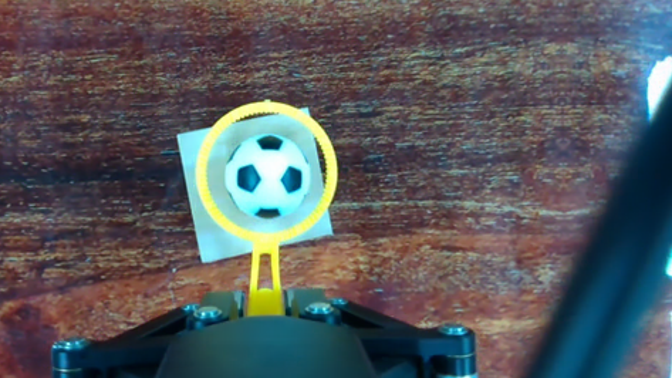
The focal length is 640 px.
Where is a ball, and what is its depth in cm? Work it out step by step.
Location: (267, 168)
Endpoints: (226, 176), (310, 176)
Size in pixels = 310 - 226 = 84 px
Actual size: about 3.4 cm
Depth = focal length * actual size / size in pixels = 640 * 3.4 / 84 = 25.9 cm
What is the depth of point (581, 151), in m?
0.357
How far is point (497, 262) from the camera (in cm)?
35.5
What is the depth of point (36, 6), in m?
0.336
